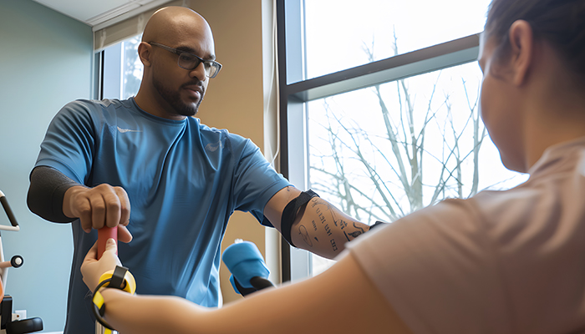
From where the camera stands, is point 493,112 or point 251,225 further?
point 251,225

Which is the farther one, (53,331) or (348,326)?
(53,331)

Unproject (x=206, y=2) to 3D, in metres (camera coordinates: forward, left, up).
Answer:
(2.84, 0.58, 1.12)

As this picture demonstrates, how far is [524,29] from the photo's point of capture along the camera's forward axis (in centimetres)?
44

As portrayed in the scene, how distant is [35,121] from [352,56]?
7.91ft

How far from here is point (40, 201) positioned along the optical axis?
0.95 metres

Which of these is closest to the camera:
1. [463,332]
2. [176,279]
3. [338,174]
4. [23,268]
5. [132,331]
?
[463,332]

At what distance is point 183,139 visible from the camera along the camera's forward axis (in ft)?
4.42

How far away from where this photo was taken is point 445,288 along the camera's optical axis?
316 mm

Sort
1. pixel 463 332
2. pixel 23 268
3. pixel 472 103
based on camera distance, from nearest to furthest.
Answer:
pixel 463 332 → pixel 472 103 → pixel 23 268

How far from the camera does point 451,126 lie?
2027 mm

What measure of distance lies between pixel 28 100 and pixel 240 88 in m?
1.74

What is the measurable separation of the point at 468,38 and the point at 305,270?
1.51 meters

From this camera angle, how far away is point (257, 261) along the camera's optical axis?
2.04 feet

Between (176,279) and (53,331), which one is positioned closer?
(176,279)

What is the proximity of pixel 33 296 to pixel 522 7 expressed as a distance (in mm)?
3393

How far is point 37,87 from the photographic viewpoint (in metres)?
3.19

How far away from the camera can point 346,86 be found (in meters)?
2.34

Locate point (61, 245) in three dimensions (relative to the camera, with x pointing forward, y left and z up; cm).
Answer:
(315, 174, -60)

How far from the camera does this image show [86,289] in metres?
1.11

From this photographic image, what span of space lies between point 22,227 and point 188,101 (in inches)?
91.9

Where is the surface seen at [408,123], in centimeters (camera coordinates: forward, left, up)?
(214, -59, 23)

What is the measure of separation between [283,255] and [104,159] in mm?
1413
